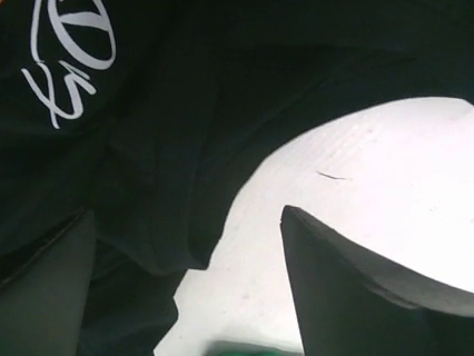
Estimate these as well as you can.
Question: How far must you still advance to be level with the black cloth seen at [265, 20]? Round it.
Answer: 0.05 m

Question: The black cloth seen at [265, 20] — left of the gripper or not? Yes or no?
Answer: no

